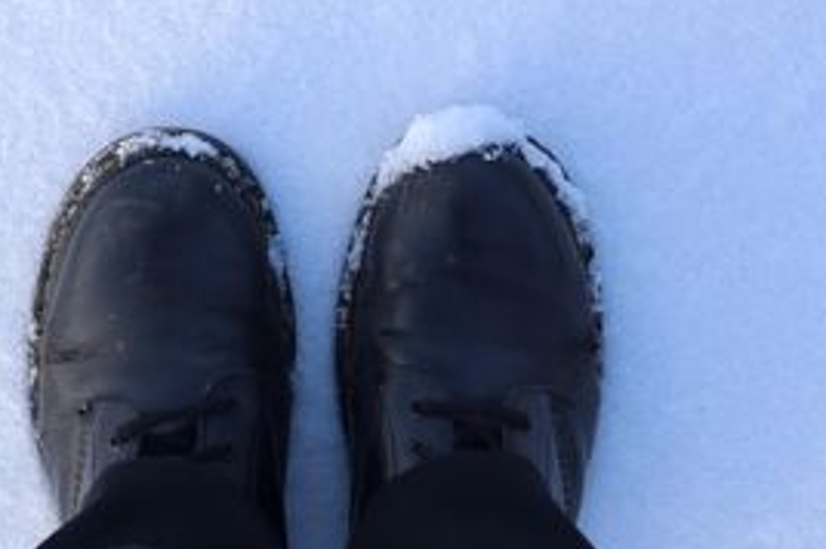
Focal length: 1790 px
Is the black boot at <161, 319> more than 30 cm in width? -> No.
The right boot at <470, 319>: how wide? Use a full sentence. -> The physical width of the right boot at <470, 319> comes out to 11.0 cm.
